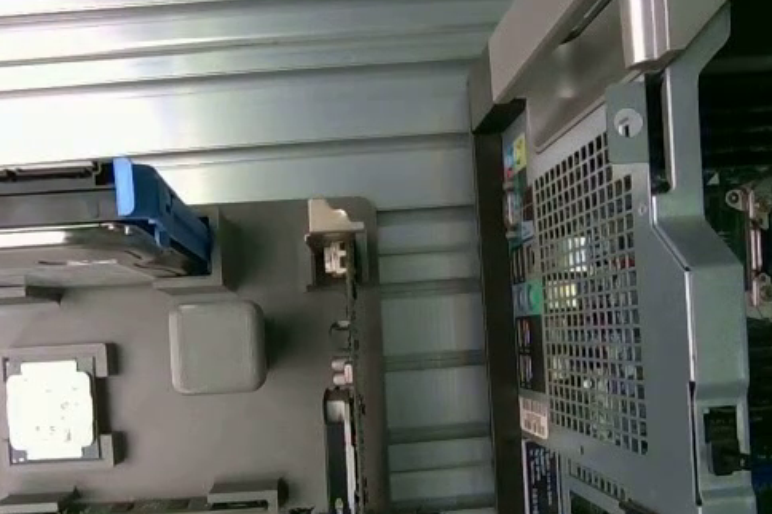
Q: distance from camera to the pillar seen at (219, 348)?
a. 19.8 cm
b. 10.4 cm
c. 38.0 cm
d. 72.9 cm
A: a. 19.8 cm
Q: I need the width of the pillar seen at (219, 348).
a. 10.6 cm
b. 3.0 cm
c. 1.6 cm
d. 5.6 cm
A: b. 3.0 cm
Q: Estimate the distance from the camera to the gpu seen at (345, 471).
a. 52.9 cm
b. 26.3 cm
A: b. 26.3 cm
